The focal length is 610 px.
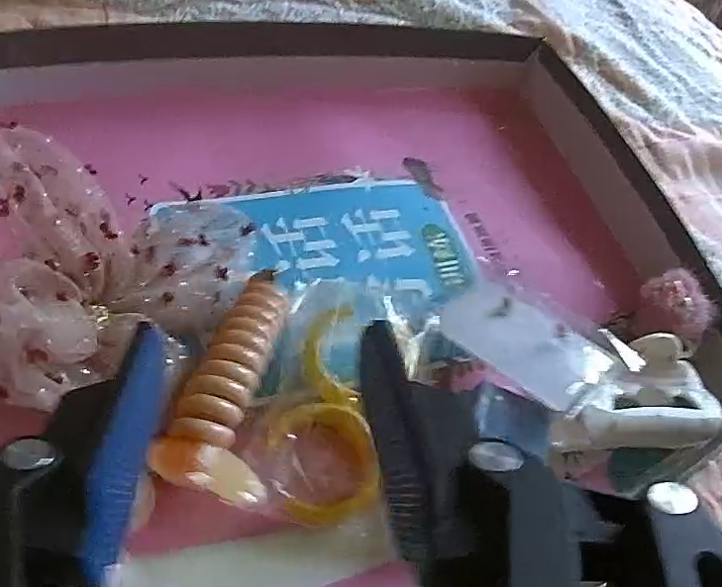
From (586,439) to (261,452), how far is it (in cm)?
10.6

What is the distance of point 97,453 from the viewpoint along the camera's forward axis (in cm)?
7.7

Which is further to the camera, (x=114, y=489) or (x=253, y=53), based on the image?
(x=253, y=53)

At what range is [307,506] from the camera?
16.7 centimetres

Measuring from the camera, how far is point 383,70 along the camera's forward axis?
0.281 m

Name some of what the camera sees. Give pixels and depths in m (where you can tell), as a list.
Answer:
- pink pom-pom (680, 302): 0.229 m
- orange ribbed bracelet (230, 376)
- floral fabric bow (61, 277): 0.157 m
- bag (329, 445): 0.176 m
- blue card (339, 238): 0.230 m

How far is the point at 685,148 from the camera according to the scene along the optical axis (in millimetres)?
343

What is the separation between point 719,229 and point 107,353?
1.083 ft

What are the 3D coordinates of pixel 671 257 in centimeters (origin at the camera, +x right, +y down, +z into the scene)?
(14.7, -1.1, 26.0)

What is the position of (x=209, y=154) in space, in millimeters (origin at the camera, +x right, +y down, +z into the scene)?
(-61, -55, 235)

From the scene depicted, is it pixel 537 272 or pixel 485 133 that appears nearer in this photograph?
pixel 537 272

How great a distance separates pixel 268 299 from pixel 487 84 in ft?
0.636

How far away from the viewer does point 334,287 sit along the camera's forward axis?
0.202 meters

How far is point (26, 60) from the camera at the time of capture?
0.671 ft

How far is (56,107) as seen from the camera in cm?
22.0

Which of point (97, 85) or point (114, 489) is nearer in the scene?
point (114, 489)

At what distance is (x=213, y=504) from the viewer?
16.7 cm

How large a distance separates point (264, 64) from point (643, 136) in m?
0.237
